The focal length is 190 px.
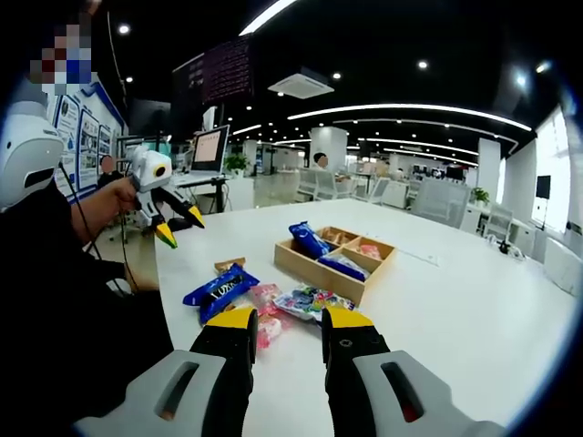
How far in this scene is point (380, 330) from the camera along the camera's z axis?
220 millimetres

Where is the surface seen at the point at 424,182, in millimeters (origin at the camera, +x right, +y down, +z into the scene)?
(1016, -293, 1167)

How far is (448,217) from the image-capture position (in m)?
0.93

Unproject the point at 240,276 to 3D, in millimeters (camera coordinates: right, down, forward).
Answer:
(-78, 87, 290)

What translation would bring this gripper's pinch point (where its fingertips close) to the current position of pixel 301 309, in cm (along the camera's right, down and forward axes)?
(0.3, 6.2, 10.7)

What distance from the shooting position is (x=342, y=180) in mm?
3373

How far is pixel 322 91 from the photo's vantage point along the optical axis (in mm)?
2933

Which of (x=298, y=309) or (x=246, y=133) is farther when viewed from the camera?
(x=246, y=133)

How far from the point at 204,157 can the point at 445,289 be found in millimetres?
1094

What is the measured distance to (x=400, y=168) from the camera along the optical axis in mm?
4868

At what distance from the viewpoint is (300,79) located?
98.96 inches

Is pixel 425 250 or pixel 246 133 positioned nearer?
pixel 425 250

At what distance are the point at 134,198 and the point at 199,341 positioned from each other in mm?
367

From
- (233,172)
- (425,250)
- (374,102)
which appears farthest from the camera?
(374,102)

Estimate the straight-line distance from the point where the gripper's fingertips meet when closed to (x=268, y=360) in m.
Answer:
0.12

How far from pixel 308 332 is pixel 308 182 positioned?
3367 mm

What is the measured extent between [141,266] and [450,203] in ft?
8.80

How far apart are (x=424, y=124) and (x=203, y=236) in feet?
19.04

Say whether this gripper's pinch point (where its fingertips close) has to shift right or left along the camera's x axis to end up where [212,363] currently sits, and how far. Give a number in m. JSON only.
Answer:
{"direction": "left", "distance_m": 0.038}

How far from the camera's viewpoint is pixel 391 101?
3.03 meters

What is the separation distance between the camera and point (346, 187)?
3436mm

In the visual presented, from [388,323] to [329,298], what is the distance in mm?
104

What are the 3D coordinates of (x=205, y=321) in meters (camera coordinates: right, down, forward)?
(-0.113, 0.135, 0.215)

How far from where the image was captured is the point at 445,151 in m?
4.20

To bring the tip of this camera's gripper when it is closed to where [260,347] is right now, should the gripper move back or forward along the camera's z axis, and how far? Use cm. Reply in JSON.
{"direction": "forward", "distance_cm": 5.9}

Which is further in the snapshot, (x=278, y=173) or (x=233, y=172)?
(x=278, y=173)

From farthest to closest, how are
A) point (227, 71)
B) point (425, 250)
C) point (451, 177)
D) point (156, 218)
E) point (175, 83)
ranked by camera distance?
point (451, 177), point (175, 83), point (227, 71), point (425, 250), point (156, 218)
